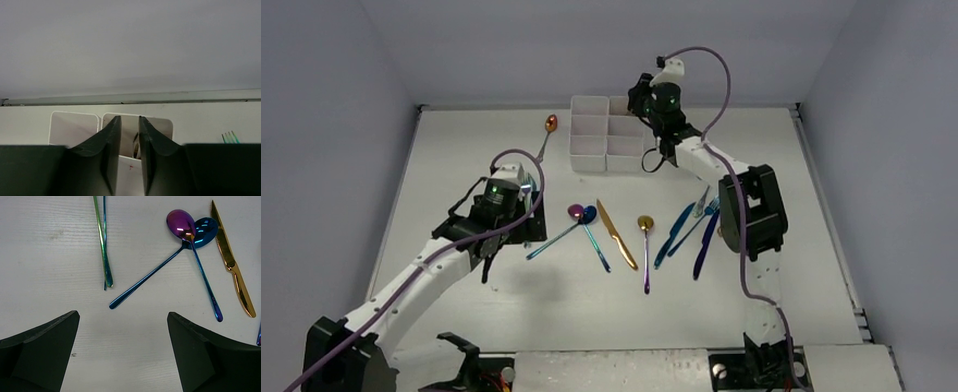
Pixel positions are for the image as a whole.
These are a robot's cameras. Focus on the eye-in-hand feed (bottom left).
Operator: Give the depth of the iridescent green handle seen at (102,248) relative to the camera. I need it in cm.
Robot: About 23.9 cm.
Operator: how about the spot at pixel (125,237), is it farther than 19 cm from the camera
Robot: Yes.
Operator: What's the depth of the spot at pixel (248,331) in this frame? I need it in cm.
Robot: About 29.8 cm.
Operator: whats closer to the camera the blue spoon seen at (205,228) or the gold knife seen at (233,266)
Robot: The blue spoon.
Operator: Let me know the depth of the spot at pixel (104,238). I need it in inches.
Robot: About 9.5 in.
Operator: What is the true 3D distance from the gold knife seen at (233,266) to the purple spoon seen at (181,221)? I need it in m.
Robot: About 0.123 m.
